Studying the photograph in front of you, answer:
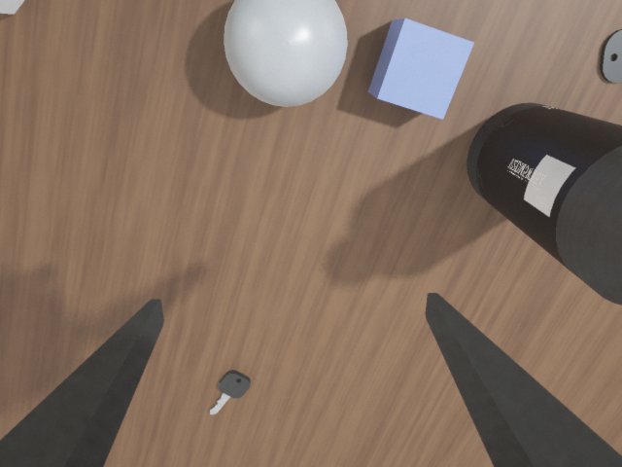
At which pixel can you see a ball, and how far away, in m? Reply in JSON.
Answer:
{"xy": [286, 48], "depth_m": 0.188}

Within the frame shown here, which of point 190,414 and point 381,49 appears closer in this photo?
point 381,49

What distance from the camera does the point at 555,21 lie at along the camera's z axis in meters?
0.242

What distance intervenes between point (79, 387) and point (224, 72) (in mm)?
188

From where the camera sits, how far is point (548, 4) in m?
0.238

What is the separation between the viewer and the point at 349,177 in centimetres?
27.0

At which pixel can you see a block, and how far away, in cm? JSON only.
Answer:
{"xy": [420, 67], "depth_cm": 22.0}

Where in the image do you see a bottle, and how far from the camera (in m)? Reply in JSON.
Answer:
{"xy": [557, 186], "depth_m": 0.181}

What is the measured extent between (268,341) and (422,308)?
0.106 meters

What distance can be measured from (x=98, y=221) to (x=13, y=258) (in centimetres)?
6.0

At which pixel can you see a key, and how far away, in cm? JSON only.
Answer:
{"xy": [230, 388], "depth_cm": 32.3}

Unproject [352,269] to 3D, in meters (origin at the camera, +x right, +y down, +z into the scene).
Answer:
(0.026, 0.023, 0.294)

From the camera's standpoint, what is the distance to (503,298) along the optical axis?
30.8 centimetres

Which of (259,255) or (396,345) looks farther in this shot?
(396,345)

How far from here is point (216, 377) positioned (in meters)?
0.323

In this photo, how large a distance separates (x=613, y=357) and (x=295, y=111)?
0.943 feet

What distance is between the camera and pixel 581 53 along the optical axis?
0.248 meters

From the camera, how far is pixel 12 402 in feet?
1.061

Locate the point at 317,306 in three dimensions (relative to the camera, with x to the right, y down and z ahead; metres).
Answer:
(0.004, 0.049, 0.304)

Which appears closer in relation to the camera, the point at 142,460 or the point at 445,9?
the point at 445,9

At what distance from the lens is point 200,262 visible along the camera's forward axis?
287 mm
